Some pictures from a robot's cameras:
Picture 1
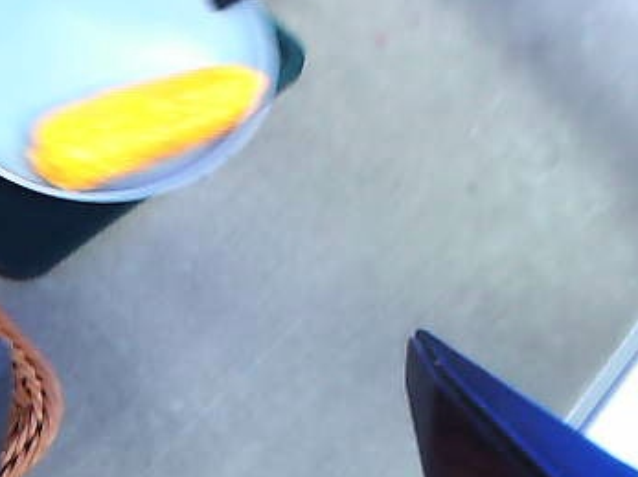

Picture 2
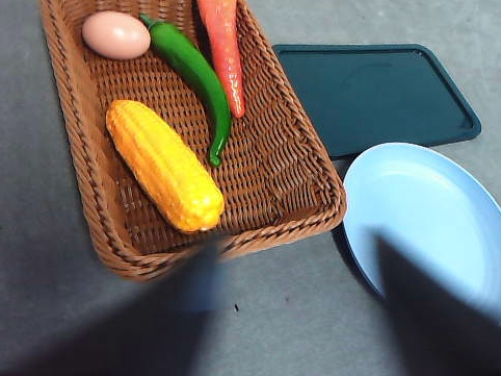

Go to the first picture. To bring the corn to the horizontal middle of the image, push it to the right.
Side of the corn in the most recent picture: left.
